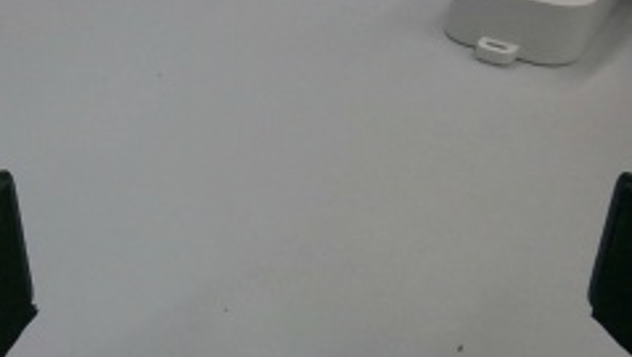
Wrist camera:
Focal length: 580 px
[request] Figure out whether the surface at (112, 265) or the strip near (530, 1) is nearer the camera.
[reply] surface at (112, 265)
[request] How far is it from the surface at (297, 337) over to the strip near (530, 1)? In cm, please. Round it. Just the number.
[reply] 20
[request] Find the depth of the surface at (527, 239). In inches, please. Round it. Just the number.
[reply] 8
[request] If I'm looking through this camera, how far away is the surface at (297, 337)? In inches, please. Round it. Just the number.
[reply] 7
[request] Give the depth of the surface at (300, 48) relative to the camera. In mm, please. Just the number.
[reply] 320
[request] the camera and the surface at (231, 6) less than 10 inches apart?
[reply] No
